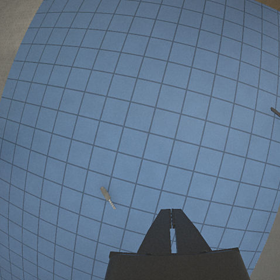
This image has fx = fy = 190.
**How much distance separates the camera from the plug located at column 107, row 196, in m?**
0.277 m

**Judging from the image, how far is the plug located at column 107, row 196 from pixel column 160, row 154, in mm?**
101 mm

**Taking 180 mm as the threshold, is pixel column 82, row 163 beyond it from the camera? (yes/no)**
yes

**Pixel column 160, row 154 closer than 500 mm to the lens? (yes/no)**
yes

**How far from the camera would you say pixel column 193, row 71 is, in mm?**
278 mm

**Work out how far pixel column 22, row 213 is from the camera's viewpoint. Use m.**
0.302 m

